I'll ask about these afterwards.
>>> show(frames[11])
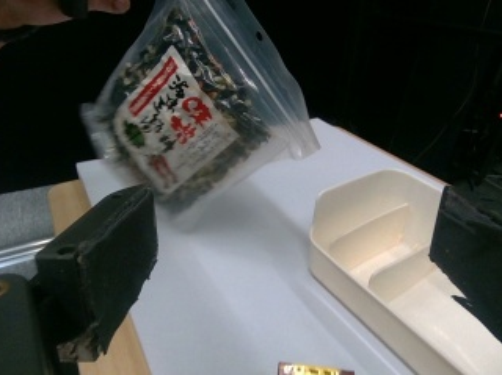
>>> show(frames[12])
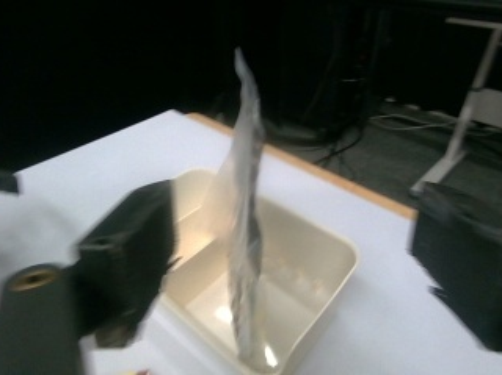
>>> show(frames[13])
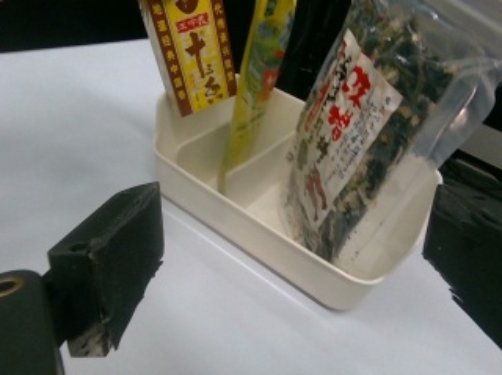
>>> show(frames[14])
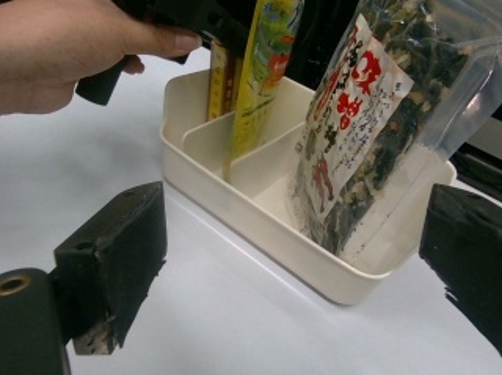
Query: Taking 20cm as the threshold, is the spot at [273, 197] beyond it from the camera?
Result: Yep
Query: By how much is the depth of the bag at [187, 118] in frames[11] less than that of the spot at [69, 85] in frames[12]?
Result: 83.4cm
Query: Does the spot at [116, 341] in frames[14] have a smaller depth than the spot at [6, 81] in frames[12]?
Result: Yep
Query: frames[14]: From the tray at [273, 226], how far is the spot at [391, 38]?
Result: Approximately 14.6cm
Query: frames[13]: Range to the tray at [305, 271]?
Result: Approximately 25.5cm
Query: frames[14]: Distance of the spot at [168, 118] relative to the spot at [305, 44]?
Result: Approximately 143.0cm
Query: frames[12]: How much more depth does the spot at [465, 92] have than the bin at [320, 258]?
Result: Approximately 149.7cm
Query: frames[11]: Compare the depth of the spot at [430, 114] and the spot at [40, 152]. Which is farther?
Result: The spot at [430, 114]
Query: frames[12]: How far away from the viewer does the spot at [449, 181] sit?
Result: Approximately 155.7cm
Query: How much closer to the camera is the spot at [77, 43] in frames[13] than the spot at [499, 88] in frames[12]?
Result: 37.2cm
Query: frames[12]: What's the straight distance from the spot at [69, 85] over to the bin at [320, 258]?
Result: Approximately 114.1cm
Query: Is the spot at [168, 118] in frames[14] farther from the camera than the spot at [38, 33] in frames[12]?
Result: Nope
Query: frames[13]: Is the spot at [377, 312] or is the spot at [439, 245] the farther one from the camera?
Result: The spot at [377, 312]
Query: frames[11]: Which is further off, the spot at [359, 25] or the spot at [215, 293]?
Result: The spot at [359, 25]
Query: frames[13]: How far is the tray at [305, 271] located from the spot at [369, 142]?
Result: Approximately 10.8cm
